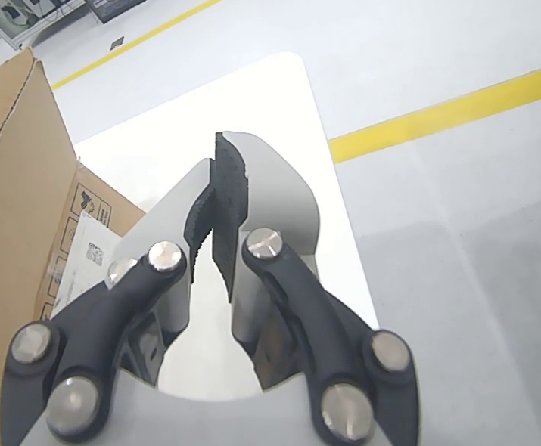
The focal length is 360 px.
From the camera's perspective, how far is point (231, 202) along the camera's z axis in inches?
4.36

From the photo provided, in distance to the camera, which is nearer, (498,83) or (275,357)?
(275,357)

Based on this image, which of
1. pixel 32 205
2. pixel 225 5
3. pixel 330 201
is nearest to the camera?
pixel 32 205

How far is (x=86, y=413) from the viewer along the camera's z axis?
56 mm

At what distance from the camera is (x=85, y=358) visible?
0.064 meters

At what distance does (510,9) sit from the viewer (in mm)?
1162

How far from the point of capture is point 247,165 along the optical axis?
10.6 centimetres

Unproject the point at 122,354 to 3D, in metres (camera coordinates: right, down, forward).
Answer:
(-0.029, 0.026, 0.072)

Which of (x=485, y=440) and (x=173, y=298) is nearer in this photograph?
(x=173, y=298)

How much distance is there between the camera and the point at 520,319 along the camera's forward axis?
0.819 m

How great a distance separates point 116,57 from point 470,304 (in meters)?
2.287

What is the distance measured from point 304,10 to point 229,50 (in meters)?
0.402

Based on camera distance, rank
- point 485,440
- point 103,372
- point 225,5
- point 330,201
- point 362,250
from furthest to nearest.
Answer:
point 225,5, point 362,250, point 485,440, point 330,201, point 103,372

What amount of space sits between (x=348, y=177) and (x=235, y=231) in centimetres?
104.2

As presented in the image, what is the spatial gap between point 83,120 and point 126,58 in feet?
1.657

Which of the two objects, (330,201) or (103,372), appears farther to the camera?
(330,201)

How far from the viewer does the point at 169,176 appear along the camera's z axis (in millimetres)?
520

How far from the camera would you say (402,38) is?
1.285 meters

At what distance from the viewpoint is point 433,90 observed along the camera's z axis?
1.139 metres

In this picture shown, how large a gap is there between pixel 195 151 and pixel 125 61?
195.6 centimetres

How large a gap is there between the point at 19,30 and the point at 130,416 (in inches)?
164.99

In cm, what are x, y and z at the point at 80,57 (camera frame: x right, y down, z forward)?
(-143.0, -122.0, 239.0)

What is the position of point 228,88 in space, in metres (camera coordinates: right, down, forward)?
(-0.071, -0.211, 0.554)
